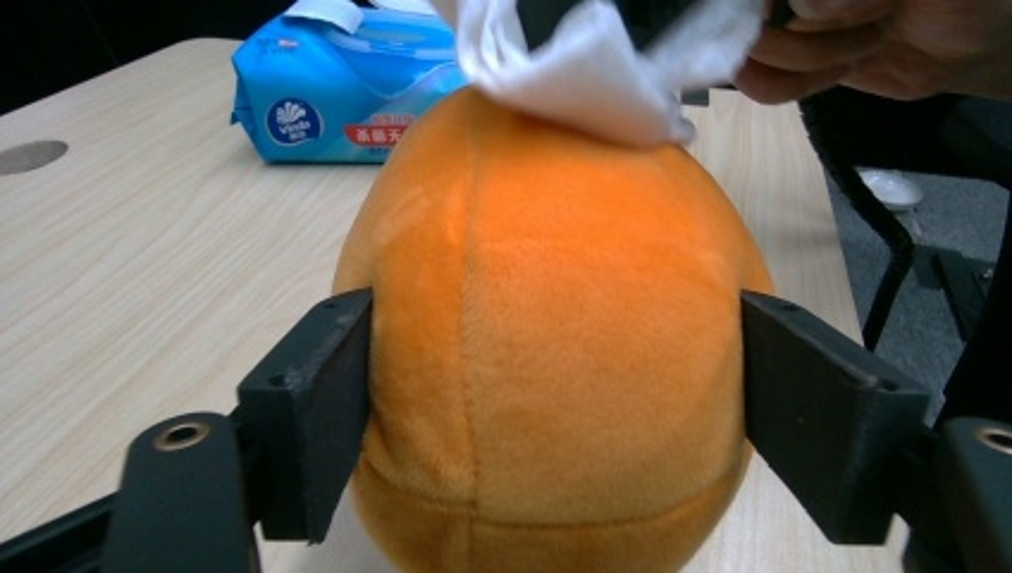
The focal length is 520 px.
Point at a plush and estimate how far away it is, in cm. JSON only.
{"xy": [552, 254], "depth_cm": 7.6}
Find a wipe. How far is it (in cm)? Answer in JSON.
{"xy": [593, 84], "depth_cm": 8.9}
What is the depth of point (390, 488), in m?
0.08
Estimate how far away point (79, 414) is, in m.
0.20
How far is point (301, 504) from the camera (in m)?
0.07
